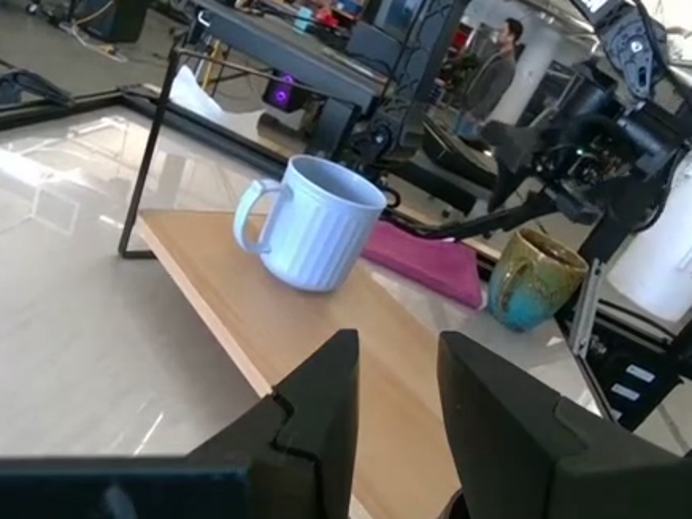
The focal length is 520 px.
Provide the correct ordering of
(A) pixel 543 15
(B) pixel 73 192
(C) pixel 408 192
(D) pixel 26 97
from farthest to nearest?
(A) pixel 543 15
(C) pixel 408 192
(D) pixel 26 97
(B) pixel 73 192

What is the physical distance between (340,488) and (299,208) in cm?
32.4

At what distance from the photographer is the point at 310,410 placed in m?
0.07

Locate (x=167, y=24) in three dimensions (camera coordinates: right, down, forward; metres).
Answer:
(-1.562, -2.059, 4.510)

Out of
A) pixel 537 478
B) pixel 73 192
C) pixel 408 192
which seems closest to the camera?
pixel 537 478

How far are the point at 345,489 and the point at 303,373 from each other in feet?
0.07

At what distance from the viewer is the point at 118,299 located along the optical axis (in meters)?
0.40

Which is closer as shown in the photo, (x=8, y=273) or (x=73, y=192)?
(x=8, y=273)

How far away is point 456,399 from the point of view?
0.299 ft

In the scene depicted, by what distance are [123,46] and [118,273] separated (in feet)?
14.28

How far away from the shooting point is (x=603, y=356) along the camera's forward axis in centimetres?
98.2

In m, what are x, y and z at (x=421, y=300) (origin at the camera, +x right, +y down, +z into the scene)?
(0.095, 0.052, 0.642)

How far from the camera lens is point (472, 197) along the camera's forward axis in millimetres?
1029

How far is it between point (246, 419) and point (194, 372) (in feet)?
1.06

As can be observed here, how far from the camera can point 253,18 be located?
1.12 metres

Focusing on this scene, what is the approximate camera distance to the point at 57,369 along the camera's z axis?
32.3cm

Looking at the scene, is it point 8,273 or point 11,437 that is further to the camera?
point 8,273

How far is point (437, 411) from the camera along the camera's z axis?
36.9 centimetres

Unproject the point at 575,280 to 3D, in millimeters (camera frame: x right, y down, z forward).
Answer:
(294, 26, 652)

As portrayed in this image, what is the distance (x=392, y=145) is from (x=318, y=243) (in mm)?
360

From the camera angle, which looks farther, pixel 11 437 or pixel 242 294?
pixel 242 294

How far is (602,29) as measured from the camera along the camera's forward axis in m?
0.55

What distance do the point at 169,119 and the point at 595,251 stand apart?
0.67 meters
